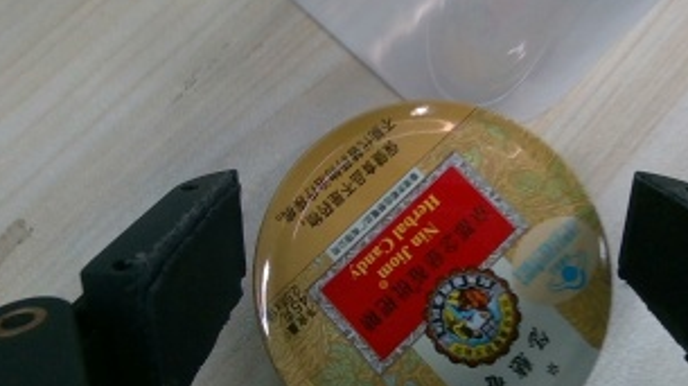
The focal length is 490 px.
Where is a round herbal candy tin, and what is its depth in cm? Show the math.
Location: (431, 265)
Edge pixels: (255, 271), (607, 267)
Span in the image = √((607 − 255)² + (271 − 267)²) = 352 px
Real span ≈ 6.9 cm
Depth = focal length × real span ÷ span in the image = 490 × 6.9 ÷ 352 = 9.6 cm
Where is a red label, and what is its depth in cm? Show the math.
Location: (447, 231)
Edge pixels: (353, 323), (483, 196)
Span in the image = √((483 − 353)² + (323 − 196)²) = 182 px
Real span ≈ 3.6 cm
Depth = focal length × real span ÷ span in the image = 490 × 3.6 ÷ 182 = 9.7 cm
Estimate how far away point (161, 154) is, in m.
0.126
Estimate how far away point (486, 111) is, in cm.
10.2
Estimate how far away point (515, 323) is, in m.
0.093
